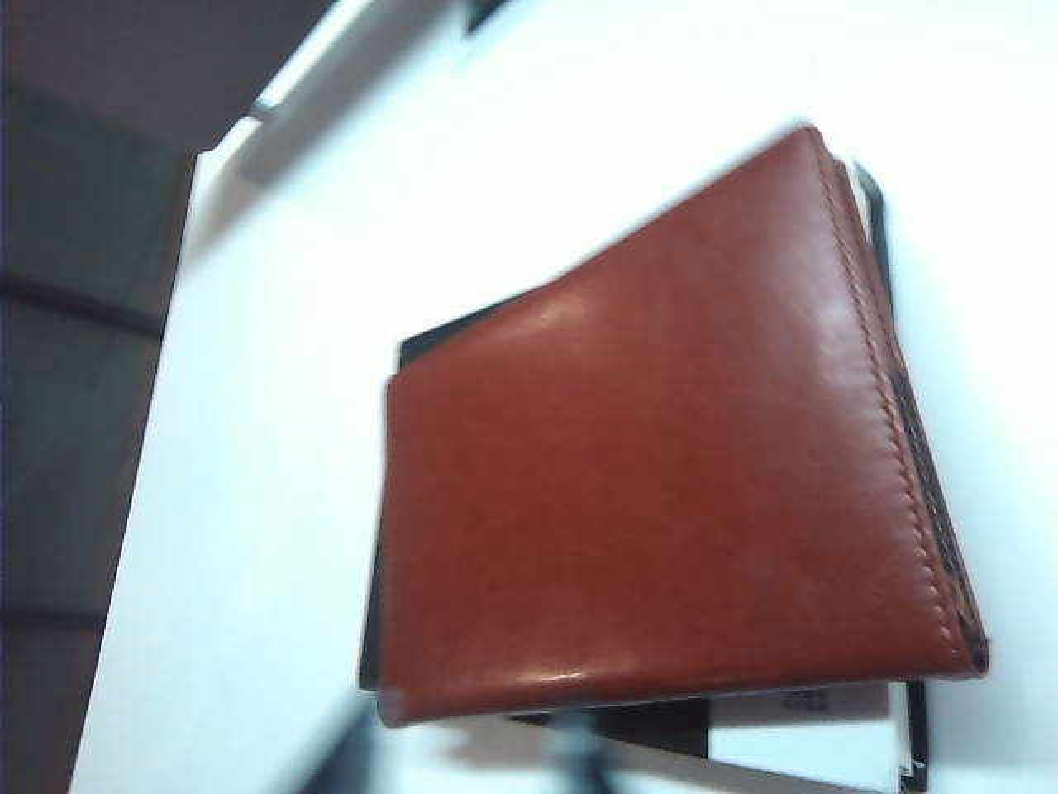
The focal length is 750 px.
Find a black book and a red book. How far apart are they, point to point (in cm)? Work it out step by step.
Black book: at (653, 727), depth ≈ 23.1 cm
Red book: at (660, 497), depth ≈ 22.1 cm
Difference across the image ≈ 7.1 cm
Depth difference = 23.1 - 22.1 = 1.0 cm
Total distance = √(difference across the image² + depth difference²) = √(7.1² + 1.0²) = 7.2 cm
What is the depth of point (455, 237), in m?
0.427
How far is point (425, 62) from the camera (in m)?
0.506
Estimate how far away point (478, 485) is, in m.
0.284
